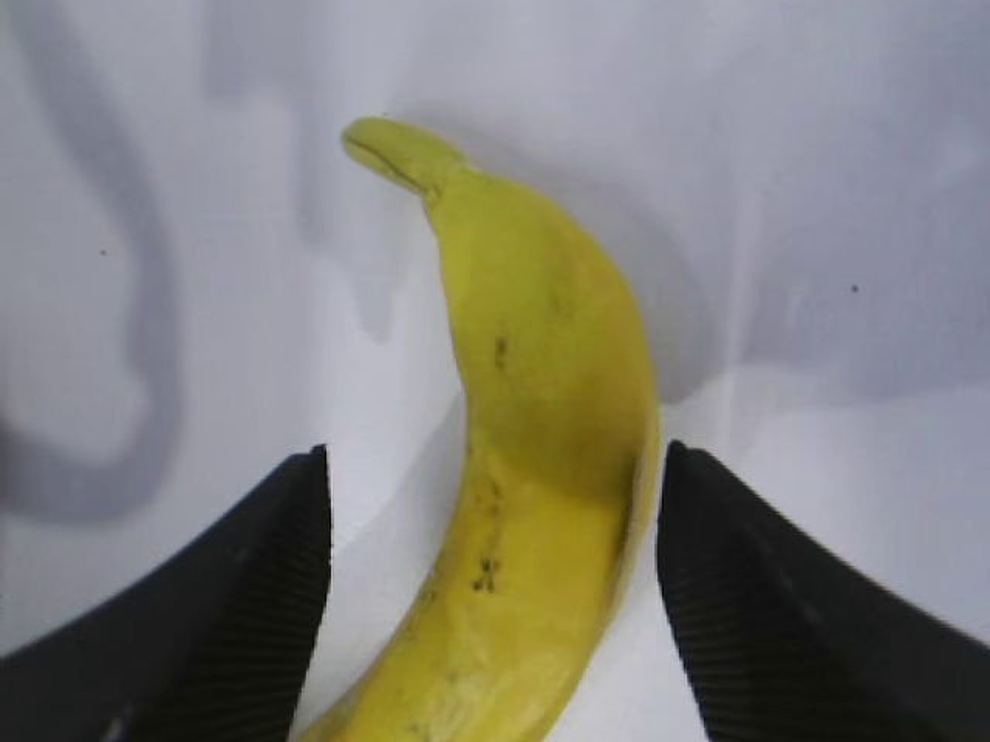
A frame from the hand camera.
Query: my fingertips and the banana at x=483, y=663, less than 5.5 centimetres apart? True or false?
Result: True.
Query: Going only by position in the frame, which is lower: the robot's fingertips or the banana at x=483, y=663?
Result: The banana at x=483, y=663.
